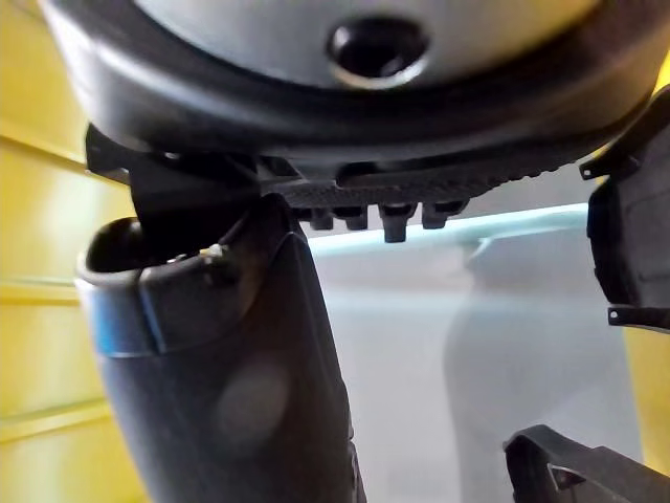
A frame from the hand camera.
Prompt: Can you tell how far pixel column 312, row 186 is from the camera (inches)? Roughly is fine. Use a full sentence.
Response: The image puts pixel column 312, row 186 at a depth of 3 in.

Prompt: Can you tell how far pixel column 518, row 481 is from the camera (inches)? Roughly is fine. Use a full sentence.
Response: The image puts pixel column 518, row 481 at a depth of 4 in.

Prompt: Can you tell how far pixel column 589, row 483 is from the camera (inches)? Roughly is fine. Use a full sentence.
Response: The image puts pixel column 589, row 483 at a depth of 4 in.

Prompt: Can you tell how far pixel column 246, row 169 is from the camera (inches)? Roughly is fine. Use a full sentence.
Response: The image puts pixel column 246, row 169 at a depth of 3 in.

